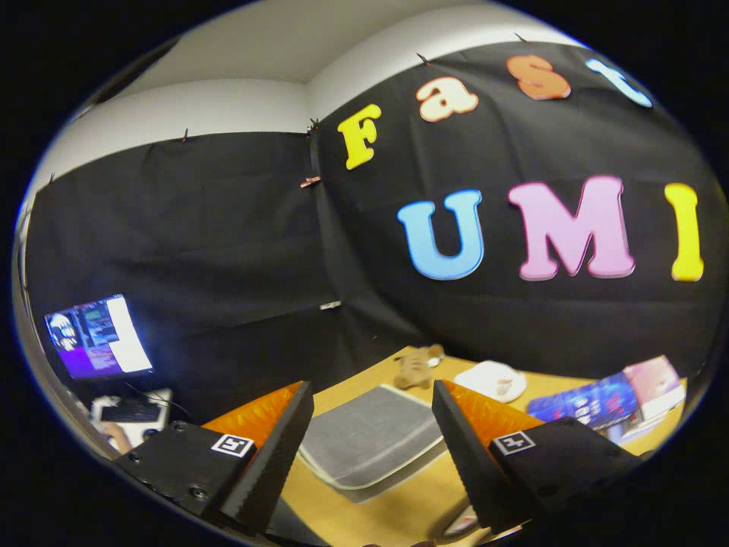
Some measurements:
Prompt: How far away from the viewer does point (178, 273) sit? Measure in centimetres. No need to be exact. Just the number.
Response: 90

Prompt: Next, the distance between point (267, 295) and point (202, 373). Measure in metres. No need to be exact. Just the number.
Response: 0.55

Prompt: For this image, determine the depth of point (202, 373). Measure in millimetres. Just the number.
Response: 876

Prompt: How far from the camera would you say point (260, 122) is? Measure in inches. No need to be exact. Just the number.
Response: 51

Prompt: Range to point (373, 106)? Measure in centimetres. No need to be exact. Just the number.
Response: 91

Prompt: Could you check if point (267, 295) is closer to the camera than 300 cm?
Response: Yes

